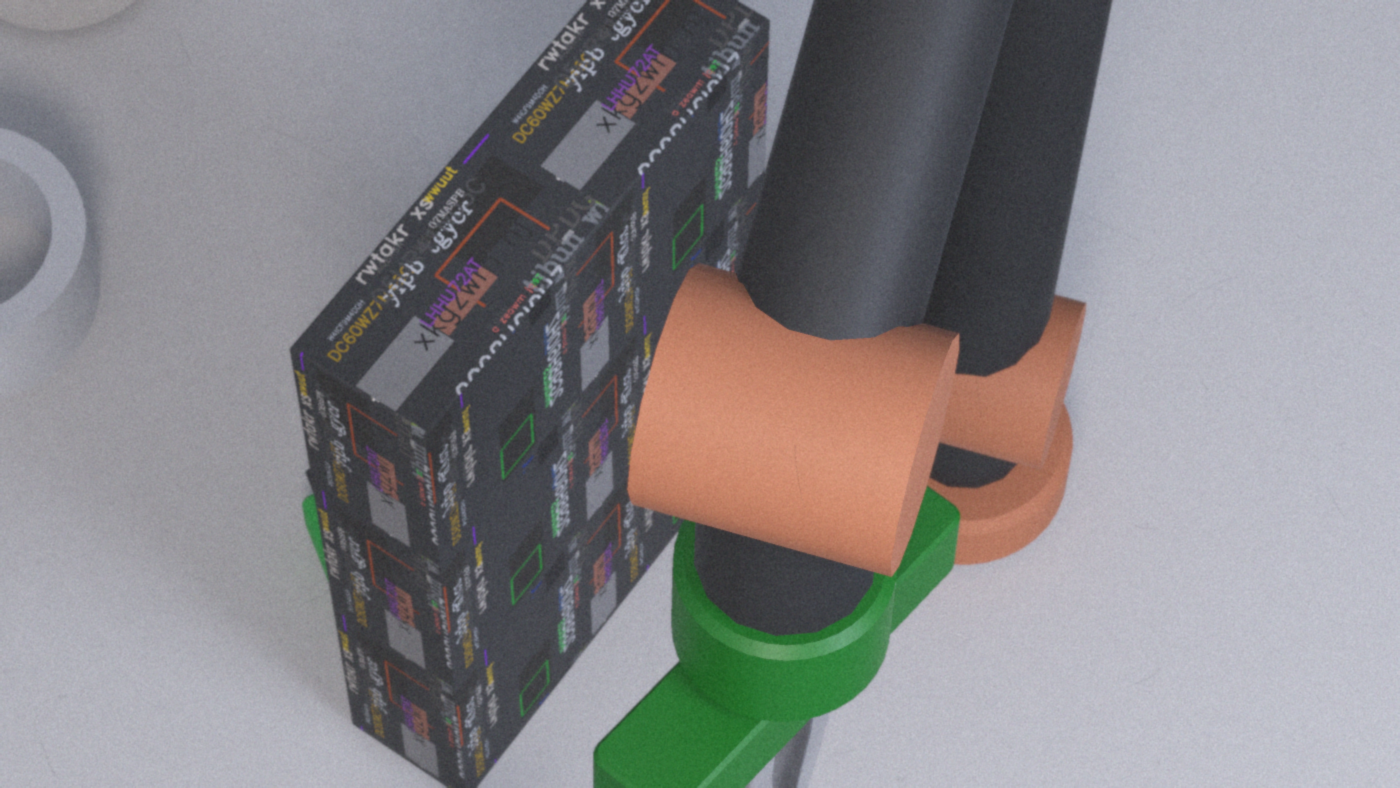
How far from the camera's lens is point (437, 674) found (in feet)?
5.009

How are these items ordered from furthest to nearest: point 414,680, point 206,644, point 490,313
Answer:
point 206,644 > point 414,680 > point 490,313

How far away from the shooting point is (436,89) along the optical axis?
5.811ft

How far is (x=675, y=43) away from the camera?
1.422 meters

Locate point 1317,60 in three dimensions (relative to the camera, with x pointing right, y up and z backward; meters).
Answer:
(0.259, 0.140, -1.780)

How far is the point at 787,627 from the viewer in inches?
45.14

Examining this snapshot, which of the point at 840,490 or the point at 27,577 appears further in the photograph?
the point at 27,577

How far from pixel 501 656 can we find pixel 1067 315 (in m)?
0.246

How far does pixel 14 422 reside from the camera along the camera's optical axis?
1696mm

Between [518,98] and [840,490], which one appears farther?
[518,98]

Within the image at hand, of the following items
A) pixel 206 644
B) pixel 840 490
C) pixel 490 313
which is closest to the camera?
pixel 840 490

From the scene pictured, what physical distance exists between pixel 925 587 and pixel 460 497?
0.238 meters

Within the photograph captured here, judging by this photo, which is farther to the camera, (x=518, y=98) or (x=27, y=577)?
(x=27, y=577)

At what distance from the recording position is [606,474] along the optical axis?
1548mm

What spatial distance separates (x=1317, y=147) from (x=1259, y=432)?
0.137 meters

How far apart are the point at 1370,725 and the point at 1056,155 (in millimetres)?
295

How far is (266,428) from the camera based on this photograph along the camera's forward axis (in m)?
1.696

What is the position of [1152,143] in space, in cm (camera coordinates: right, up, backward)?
(18.8, 10.4, -176.0)

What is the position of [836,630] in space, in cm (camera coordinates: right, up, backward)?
(3.7, -6.4, -115.1)

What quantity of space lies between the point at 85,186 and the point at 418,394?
1.413 ft

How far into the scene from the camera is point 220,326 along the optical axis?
5.634 ft

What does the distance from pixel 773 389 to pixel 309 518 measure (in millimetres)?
603

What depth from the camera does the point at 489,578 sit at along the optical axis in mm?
1493
